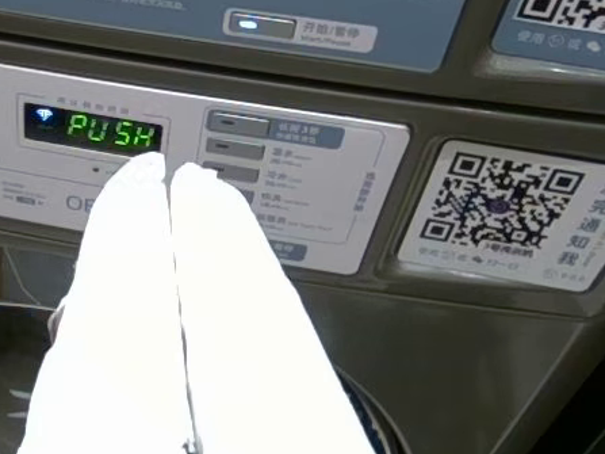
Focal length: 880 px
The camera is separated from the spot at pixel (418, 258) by 49.9 cm.
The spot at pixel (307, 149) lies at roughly 43.8 cm from the camera.
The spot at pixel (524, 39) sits 40.4 cm from the camera.
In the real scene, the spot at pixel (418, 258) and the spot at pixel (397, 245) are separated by 1.6 cm, point to point.
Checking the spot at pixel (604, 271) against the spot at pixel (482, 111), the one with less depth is the spot at pixel (482, 111).
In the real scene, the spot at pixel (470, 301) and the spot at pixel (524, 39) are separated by 16.9 cm, point to point.
